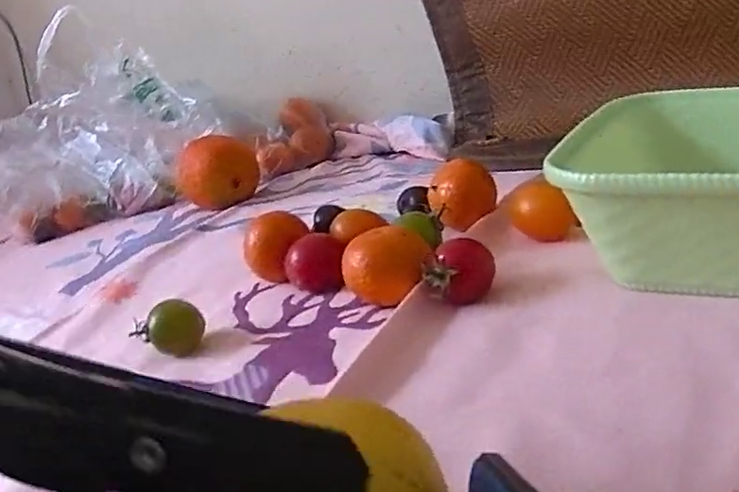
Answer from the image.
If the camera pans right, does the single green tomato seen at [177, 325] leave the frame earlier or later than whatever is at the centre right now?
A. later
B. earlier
B
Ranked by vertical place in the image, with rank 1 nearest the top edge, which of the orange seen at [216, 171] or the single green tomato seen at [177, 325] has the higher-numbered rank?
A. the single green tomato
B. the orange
A
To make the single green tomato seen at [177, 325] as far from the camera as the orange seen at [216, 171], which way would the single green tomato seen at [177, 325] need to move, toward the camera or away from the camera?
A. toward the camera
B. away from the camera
B
